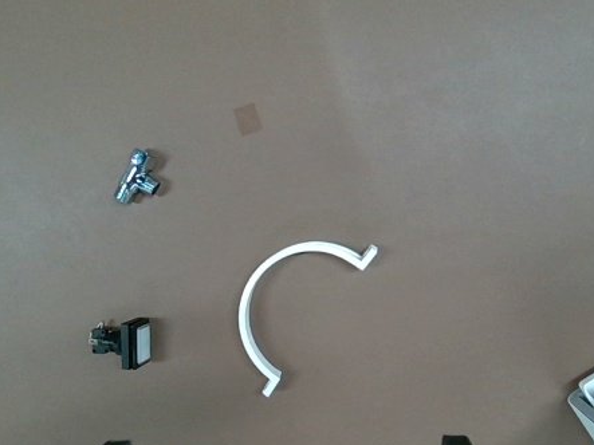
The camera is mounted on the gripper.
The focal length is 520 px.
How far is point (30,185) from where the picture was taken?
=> 58.1 centimetres
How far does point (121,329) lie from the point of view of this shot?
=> 55.1 centimetres
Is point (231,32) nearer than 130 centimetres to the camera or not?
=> yes
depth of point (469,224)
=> 54.8 centimetres
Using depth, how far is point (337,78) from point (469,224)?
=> 20.9 centimetres
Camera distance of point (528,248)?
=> 54.5 centimetres
